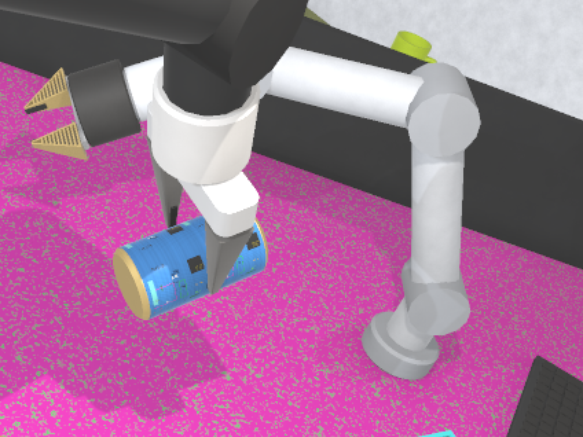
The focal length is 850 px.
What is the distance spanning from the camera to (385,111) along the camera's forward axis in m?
0.91

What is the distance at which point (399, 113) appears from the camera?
90.4 cm

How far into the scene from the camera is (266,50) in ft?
1.71

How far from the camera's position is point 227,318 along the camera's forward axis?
1034 mm

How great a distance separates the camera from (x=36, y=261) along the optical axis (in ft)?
3.21
